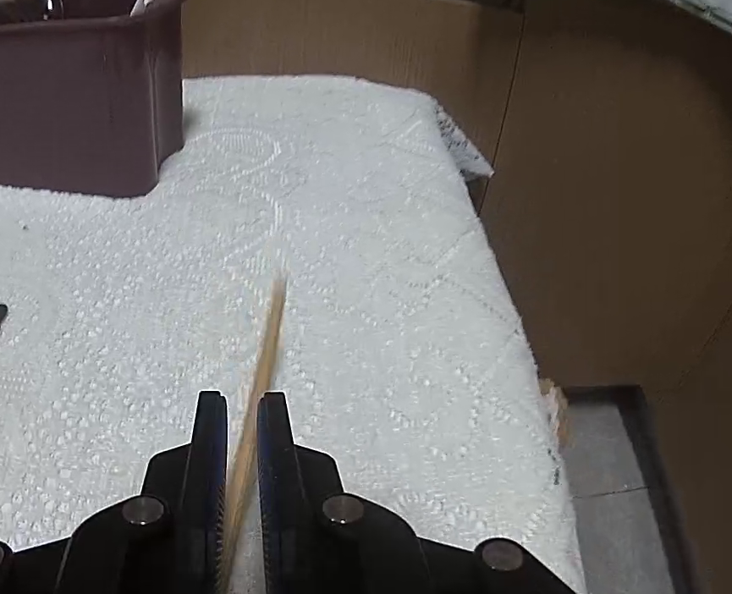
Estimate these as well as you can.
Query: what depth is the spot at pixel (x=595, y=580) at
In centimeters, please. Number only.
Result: 66.6
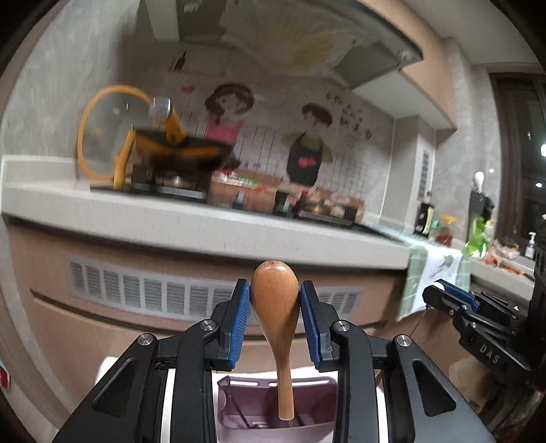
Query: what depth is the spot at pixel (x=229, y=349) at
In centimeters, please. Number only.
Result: 6.9
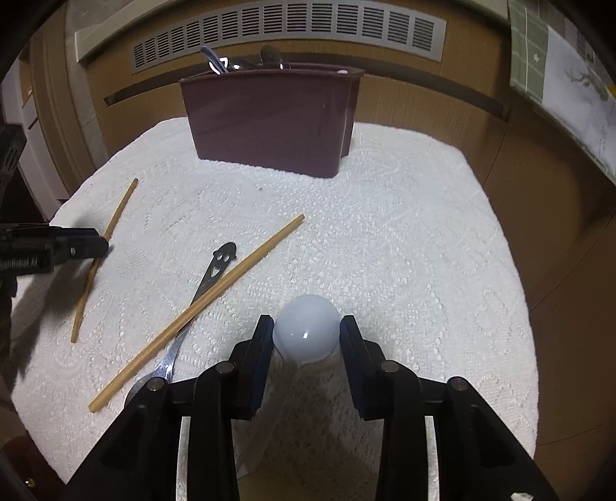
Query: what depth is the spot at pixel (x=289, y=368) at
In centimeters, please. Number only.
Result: 11.5
